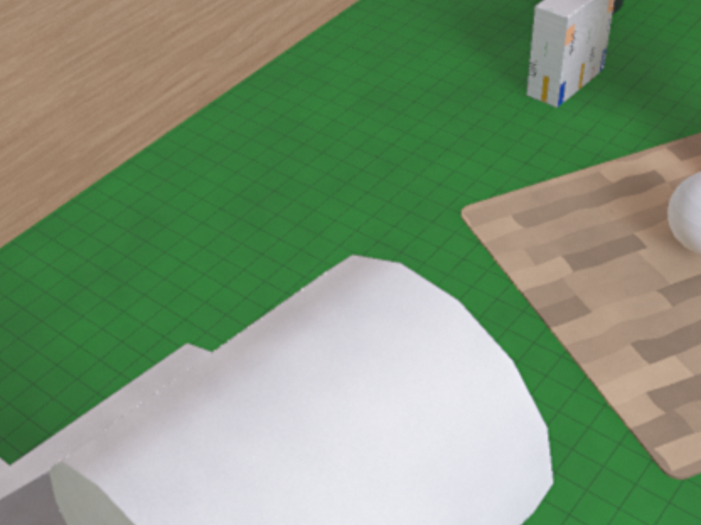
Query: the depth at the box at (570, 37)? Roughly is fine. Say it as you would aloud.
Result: Seventy-nine centimetres.
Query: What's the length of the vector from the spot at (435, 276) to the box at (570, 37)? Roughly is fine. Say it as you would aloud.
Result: Twenty-four centimetres.
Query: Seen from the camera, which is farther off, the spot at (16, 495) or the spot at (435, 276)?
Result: The spot at (435, 276).
